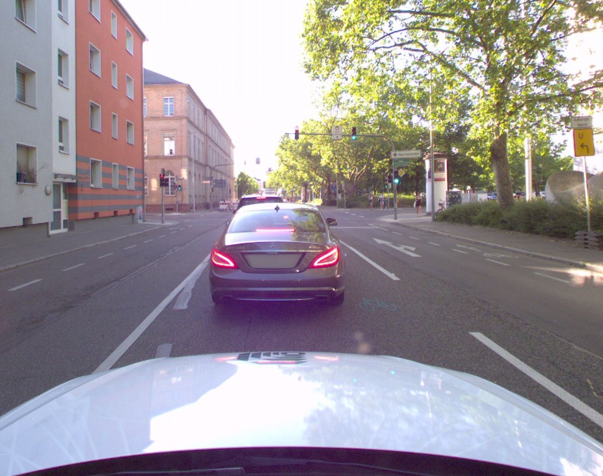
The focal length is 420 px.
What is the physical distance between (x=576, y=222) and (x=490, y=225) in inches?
201

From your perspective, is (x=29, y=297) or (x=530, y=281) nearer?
(x=29, y=297)

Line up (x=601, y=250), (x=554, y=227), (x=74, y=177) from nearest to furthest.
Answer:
(x=601, y=250)
(x=554, y=227)
(x=74, y=177)

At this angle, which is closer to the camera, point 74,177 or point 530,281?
point 530,281

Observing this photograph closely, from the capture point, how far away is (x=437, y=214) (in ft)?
76.4

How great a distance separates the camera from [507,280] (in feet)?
26.3

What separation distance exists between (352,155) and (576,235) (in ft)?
118

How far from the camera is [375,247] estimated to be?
1259cm

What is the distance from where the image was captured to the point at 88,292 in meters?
7.06

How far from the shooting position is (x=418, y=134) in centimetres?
5547

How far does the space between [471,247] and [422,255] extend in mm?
2980

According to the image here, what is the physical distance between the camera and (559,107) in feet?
57.0

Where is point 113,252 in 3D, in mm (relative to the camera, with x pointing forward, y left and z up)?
(12263, 5733, -401)

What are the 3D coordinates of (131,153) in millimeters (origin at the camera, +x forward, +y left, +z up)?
(24133, 10425, 5062)

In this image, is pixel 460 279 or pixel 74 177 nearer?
pixel 460 279

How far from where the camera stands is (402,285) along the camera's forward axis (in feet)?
24.2

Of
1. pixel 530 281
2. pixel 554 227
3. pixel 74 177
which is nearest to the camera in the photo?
pixel 530 281

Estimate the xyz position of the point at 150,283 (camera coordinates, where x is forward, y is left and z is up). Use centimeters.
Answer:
(760, 282, -82)

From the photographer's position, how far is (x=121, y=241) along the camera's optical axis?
1570cm

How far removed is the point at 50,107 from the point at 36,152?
2079mm

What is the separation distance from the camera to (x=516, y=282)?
307 inches

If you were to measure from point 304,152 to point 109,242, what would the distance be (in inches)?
2051

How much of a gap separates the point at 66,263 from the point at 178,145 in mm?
35055
